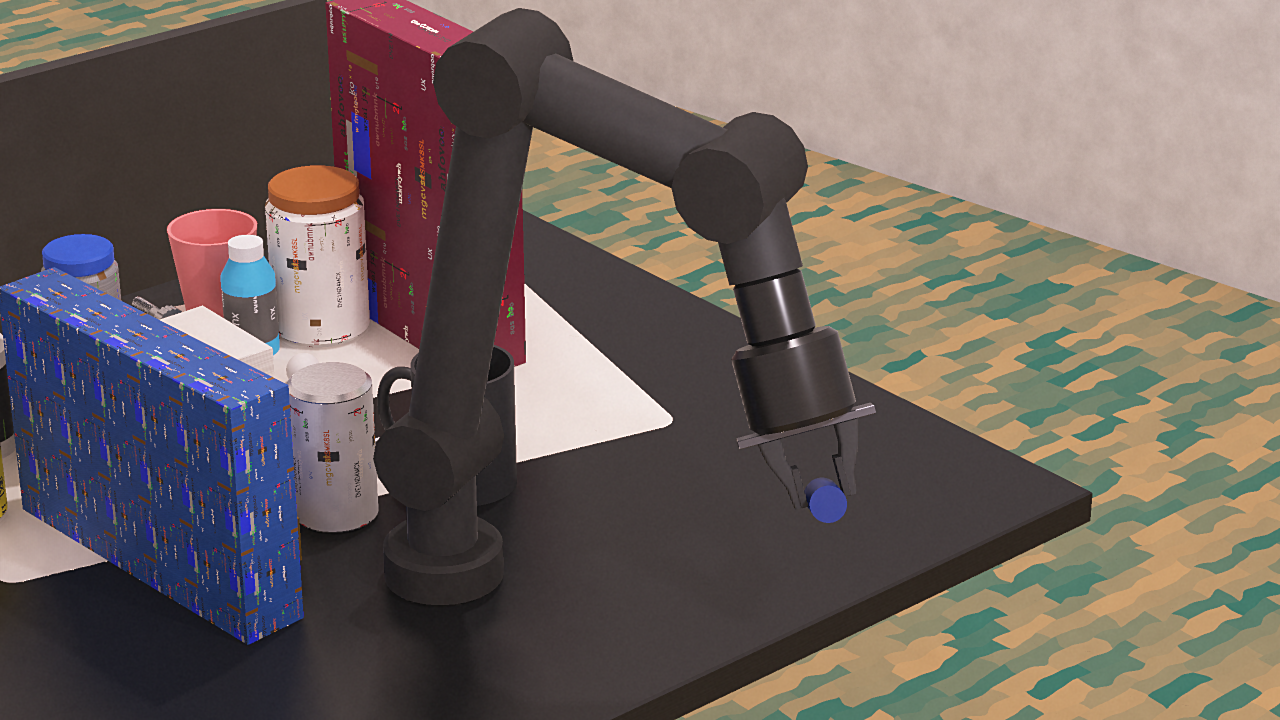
Out of the jar at [318, 255] and the cylinder at [825, 500], closest to the camera is the cylinder.
The real-world distance between the box at [154, 452] and the cylinder at [825, 500] is approximately 0.50m.
Comparing the spot at pixel [98, 133] with the spot at pixel [838, 555], the object at greater depth is the spot at pixel [98, 133].
Comparing the box at [154, 452] with the spot at pixel [373, 287], the object at greater depth is the spot at pixel [373, 287].
